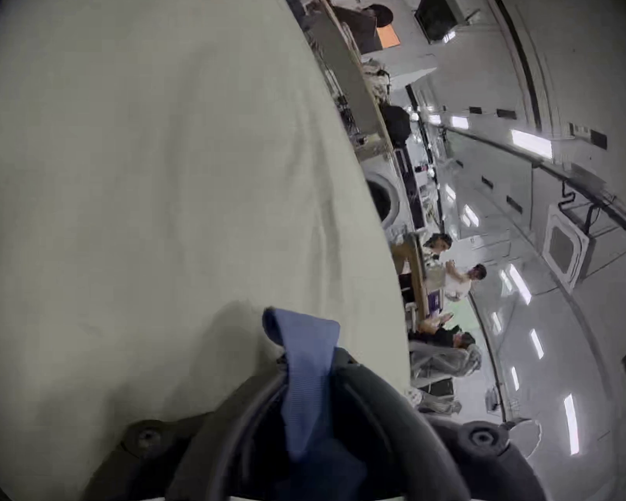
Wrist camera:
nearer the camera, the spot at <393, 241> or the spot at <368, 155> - the spot at <368, 155>
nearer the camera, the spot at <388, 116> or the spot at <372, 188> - the spot at <388, 116>
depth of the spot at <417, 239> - 5.2 feet
